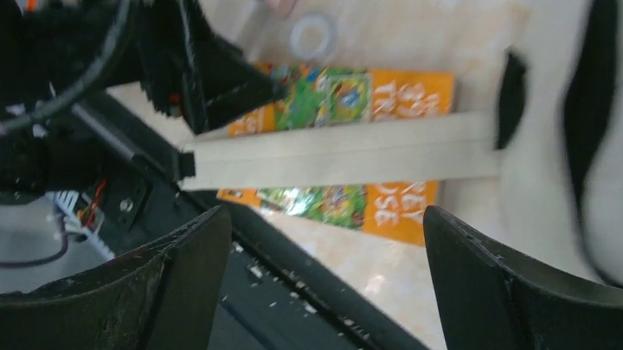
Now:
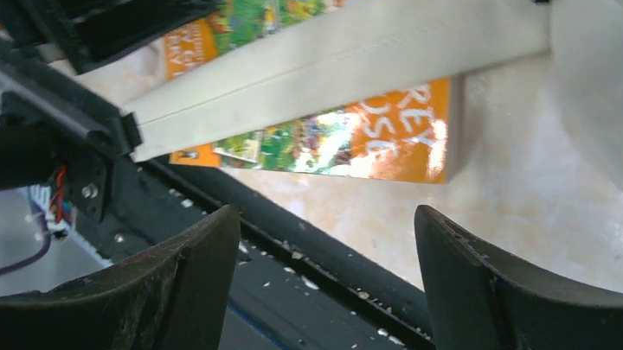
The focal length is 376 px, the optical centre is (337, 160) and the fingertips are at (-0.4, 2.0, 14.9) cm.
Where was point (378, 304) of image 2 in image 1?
[359, 330]
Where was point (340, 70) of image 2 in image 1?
[366, 161]
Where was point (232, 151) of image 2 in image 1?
[272, 198]
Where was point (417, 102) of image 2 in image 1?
[416, 192]
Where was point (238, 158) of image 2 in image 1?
[276, 204]
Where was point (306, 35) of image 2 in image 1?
[347, 133]
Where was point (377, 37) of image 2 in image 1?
[396, 146]
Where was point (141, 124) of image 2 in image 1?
[198, 163]
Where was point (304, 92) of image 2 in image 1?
[339, 169]
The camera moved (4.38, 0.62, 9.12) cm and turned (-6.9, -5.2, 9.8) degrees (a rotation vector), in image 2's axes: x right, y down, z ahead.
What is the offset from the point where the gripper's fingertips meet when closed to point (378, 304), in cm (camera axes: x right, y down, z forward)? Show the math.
Match in image 1: (359, 330)
Lens distortion: small
Without the rotation = (359, 330) rotated by (6.9, 5.2, -9.8) degrees = (416, 271)
Parallax in x = 416 - 378 = 38 px
Pixels from centre = 416 - 337 = 79 px
Depth = (focal length * move right - pixels from centre * move ahead) / parallax = (376 * 4.38 - 79 * 9.12) / 38 = (1646.88 - 720.48) / 38 = 926.4 / 38 = 24.4 cm
Right of the camera = (x - centre x) * depth / focal length = (378 - 337) * 24.4 / 376 = 2.7 cm
Down from the camera = (y - centre y) * depth / focal length = (304 - 160) * 24.4 / 376 = 9.3 cm
From the fingertips = (right, down, depth) - fingertips = (2.7, 9.3, 24.4) - (-0.4, 2.0, 14.9) = (3.1, 7.3, 9.5) cm
Between the fingers? no
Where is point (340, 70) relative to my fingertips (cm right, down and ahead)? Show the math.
Match in image 1: (366, 161)
Lens distortion: small
Without the rotation = (366, 161) rotated by (6.9, 5.2, -9.8) degrees = (397, 107)
Parallax in x = 397 - 340 = 57 px
Pixels from centre = 397 - 337 = 60 px
Depth = (focal length * move right - pixels from centre * move ahead) / parallax = (376 * 4.38 - 60 * 9.12) / 57 = (1646.88 - 547.2) / 57 = 1099.68 / 57 = 19.3 cm
Right of the camera = (x - centre x) * depth / focal length = (340 - 337) * 19.3 / 376 = 0.2 cm
Down from the camera = (y - centre y) * depth / focal length = (70 - 160) * 19.3 / 376 = -4.6 cm
From the fingertips = (right, down, depth) - fingertips = (0.2, -4.6, 19.3) - (-0.4, 2.0, 14.9) = (0.6, -6.6, 4.4) cm
Between the fingers? no
